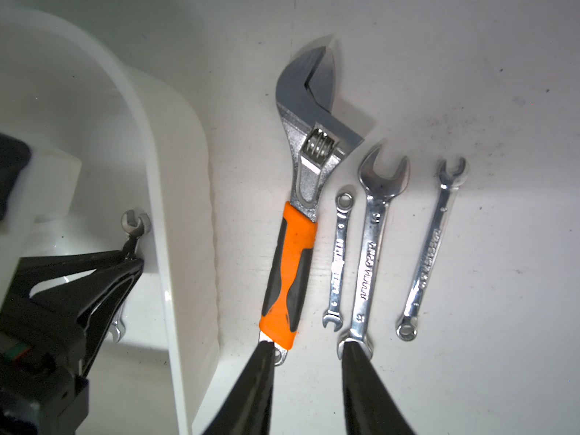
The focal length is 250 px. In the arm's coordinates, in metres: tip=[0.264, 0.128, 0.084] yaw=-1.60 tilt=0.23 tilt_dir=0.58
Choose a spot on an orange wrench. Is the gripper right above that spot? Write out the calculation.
Orange wrench: pixel (292, 263)
Where the gripper would land: (319, 261)
Offset right in the image ~ -0.015 m
Offset up in the image ~ 0.006 m
Image right, in the arm's axes = (cos(yaw), sin(yaw)) = (cos(-1.60), sin(-1.60)) = (-0.029, -1.000)
Image up, in the arm's axes = (-sin(yaw), cos(yaw)) = (1.000, -0.029)
Move = offset right * image right + offset up * image up = -0.015 * (-0.029, -1.000) + 0.006 * (1.000, -0.029) = (0.006, 0.015) m
Goal = tip + move = (0.264, 0.128) + (0.006, 0.015) = (0.270, 0.143) m
Length of the move = sqrt(0.006**2 + 0.015**2) = 0.016 m
Lined up (within 0.02 m)? 0.016 < 0.02, so yes
